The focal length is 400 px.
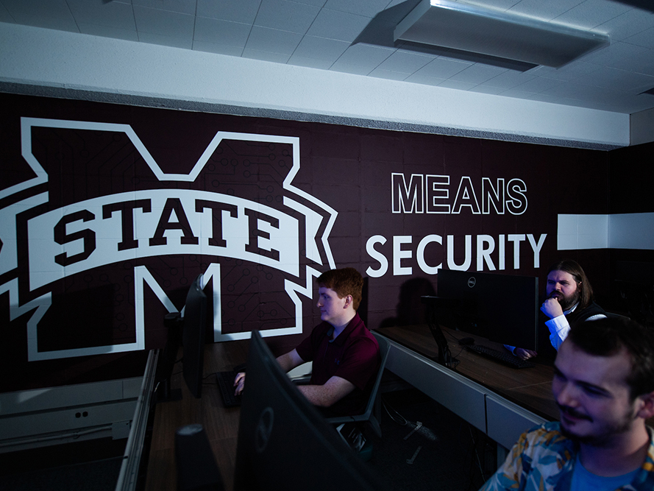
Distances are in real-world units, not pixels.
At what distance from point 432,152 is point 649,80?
6.09ft

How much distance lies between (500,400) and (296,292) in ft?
5.84

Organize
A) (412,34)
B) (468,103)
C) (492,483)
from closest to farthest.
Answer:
(492,483) → (412,34) → (468,103)

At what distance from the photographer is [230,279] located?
3.09m

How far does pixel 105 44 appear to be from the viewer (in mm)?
2622

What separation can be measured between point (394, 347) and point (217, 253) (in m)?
1.52

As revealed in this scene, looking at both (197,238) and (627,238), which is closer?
(197,238)

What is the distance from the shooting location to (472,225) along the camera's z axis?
3822mm

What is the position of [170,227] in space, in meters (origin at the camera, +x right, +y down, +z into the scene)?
(-1.14, -0.13, 2.93)

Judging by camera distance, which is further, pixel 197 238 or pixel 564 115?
pixel 564 115

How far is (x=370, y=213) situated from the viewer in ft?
11.4

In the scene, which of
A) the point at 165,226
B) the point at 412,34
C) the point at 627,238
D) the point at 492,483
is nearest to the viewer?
the point at 492,483

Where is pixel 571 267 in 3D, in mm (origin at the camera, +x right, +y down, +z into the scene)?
(1541, 138, 2461)

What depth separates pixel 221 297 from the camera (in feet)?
10.1

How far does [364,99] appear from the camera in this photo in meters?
3.25

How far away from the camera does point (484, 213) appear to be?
12.7 ft

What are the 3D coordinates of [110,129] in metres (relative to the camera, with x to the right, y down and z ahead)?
(-1.50, -0.81, 2.80)

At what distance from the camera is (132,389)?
2.86 metres

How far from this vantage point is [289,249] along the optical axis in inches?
128

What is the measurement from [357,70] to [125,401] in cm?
300

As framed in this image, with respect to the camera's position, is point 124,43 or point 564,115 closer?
point 124,43

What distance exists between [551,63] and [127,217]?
3.17 m

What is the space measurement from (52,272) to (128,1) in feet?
5.78
